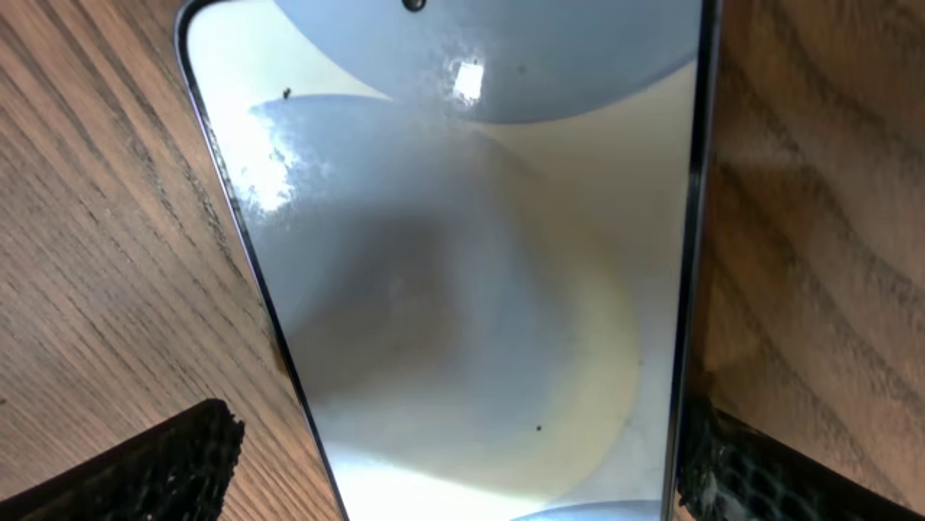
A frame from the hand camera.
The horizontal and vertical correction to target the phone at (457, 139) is 0 centimeters left and 6 centimeters up.
